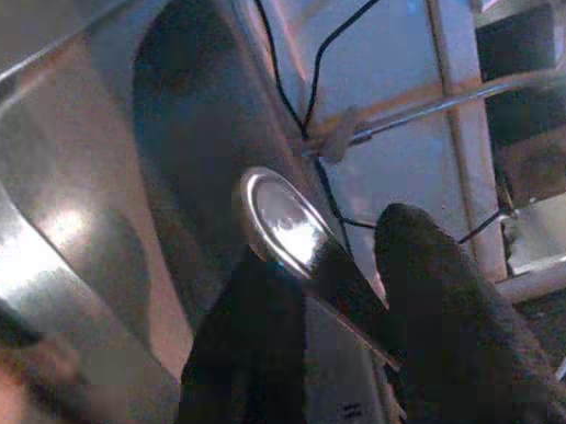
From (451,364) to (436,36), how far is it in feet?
1.552

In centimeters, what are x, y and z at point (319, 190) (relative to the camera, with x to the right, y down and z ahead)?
(4.3, -2.6, 51.3)

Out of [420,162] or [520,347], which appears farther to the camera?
[420,162]

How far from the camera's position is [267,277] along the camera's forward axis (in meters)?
0.078

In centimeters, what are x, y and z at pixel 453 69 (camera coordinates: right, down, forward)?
(18.9, -15.8, 47.6)

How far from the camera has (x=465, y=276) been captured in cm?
6.8

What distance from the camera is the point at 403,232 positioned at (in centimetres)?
8.1

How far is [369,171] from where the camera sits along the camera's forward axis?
57.8 centimetres

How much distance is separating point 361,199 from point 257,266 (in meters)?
0.536

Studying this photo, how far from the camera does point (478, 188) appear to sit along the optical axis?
586 mm

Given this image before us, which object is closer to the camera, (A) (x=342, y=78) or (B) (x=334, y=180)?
(A) (x=342, y=78)

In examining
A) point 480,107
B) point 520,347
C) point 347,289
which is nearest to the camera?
point 520,347

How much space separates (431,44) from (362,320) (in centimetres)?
45.3

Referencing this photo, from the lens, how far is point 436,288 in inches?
2.65

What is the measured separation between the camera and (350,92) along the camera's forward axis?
498 mm

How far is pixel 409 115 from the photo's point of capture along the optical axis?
1.606 ft

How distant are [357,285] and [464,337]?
34 mm

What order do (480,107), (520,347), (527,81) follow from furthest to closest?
(480,107)
(527,81)
(520,347)

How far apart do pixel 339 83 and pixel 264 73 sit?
0.126m

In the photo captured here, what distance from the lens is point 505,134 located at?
0.526 meters

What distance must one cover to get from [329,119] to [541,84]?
0.716 feet

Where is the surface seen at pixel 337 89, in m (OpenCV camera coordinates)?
(0.061, -0.139, 0.494)

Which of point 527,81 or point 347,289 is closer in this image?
point 347,289
